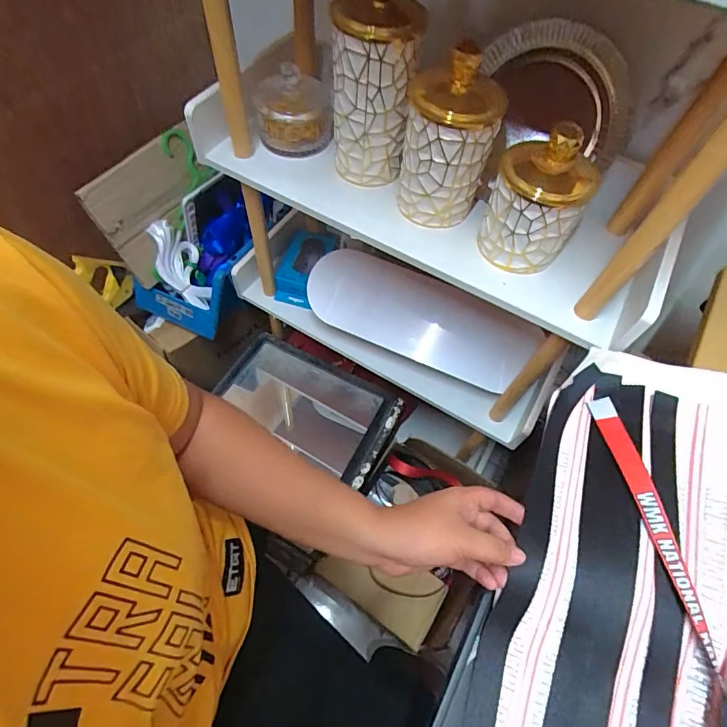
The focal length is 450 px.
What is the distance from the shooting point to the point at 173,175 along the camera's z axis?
37.16 inches

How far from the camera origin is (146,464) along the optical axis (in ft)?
0.858

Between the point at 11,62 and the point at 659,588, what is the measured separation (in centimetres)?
118.9

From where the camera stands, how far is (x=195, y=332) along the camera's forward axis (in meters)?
0.943

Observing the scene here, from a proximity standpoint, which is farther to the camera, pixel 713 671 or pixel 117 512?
pixel 713 671

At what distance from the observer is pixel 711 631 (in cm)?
36.9

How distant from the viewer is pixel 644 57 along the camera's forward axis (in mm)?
587

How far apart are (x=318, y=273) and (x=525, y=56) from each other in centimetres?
44.0

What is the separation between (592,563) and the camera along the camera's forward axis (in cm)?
39.4

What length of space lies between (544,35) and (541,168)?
229 millimetres

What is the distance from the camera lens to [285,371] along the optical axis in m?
0.990

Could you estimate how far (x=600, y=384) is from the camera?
1.602ft

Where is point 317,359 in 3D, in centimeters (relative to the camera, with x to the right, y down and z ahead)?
(-10.1, -0.8, 98.9)

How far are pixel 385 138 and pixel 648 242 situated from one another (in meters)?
0.326

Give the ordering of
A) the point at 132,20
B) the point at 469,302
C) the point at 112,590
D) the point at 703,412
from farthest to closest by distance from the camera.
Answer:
1. the point at 132,20
2. the point at 469,302
3. the point at 703,412
4. the point at 112,590

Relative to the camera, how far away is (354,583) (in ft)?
2.819

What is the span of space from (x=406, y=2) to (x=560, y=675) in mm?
694

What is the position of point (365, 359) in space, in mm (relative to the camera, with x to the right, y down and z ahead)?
(4, -8, 837)

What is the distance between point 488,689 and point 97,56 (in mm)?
1245

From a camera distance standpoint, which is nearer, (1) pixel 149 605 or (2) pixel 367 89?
(1) pixel 149 605

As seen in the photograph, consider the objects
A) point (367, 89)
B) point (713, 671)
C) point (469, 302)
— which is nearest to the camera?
point (713, 671)

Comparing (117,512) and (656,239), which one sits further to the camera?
(656,239)

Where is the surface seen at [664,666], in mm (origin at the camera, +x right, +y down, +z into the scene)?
(248, 249, 371)
